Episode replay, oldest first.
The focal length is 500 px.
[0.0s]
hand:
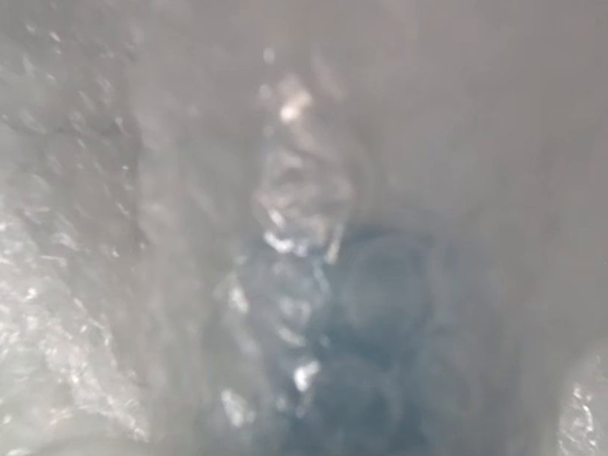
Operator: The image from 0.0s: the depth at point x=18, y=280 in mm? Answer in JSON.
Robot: {"estimate_mm": 144}
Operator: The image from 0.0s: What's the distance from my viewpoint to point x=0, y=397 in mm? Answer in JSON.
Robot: {"estimate_mm": 146}
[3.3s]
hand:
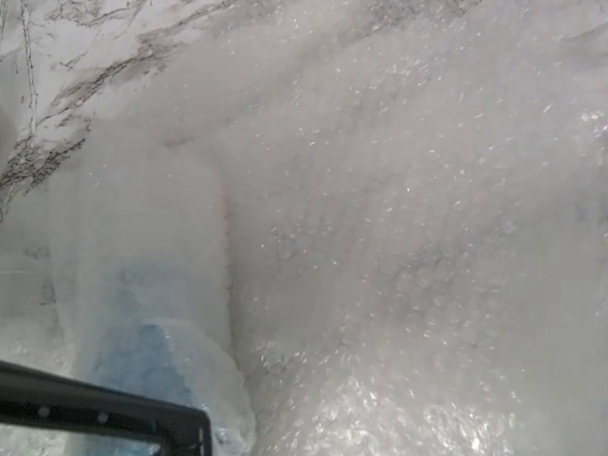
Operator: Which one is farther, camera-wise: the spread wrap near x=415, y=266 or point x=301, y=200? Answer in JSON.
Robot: {"estimate": "point x=301, y=200"}
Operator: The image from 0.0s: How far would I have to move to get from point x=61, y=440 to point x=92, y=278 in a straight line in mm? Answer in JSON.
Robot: {"estimate_mm": 47}
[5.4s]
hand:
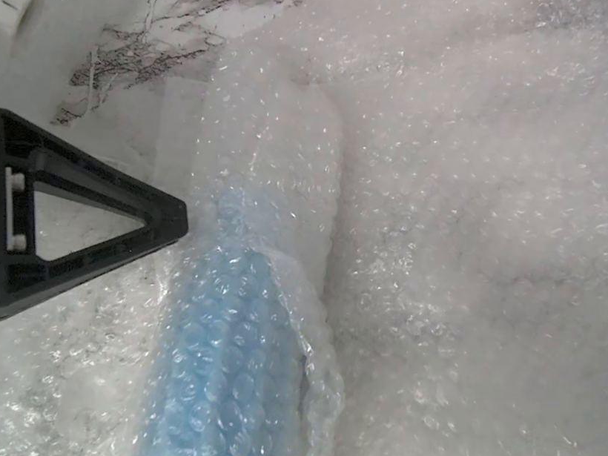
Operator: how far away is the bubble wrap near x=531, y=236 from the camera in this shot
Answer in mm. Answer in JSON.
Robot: {"estimate_mm": 249}
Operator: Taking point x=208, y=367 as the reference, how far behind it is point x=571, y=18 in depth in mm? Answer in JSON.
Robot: {"estimate_mm": 90}
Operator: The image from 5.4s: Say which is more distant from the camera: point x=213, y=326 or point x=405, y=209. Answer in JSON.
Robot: {"estimate": "point x=405, y=209"}
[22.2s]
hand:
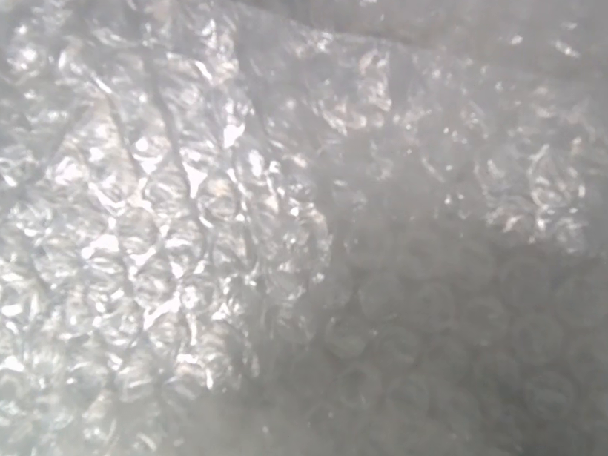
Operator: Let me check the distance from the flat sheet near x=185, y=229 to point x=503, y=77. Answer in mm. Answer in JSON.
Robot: {"estimate_mm": 81}
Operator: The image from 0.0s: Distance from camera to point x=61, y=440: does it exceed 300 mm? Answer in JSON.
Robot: {"estimate": false}
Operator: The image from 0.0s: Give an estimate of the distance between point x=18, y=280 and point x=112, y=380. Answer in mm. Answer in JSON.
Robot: {"estimate_mm": 37}
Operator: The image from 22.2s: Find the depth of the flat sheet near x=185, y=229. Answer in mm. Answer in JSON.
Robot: {"estimate_mm": 120}
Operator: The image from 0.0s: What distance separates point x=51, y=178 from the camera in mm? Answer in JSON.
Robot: {"estimate_mm": 137}
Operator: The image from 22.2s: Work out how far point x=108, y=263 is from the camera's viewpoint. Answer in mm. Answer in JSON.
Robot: {"estimate_mm": 122}
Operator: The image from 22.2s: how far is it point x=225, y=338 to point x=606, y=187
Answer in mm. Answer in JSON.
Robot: {"estimate_mm": 92}
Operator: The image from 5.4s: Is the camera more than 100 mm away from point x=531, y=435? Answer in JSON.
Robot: {"estimate": true}
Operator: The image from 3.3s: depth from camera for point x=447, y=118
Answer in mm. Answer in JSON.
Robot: {"estimate_mm": 278}
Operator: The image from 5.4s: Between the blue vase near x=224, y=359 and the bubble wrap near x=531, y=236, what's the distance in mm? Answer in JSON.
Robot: {"estimate_mm": 163}
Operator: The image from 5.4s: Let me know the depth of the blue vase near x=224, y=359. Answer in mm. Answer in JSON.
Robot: {"estimate_mm": 204}
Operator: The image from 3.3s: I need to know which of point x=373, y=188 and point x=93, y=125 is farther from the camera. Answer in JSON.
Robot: {"estimate": "point x=93, y=125"}
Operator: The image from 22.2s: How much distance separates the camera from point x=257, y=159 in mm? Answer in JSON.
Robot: {"estimate_mm": 119}
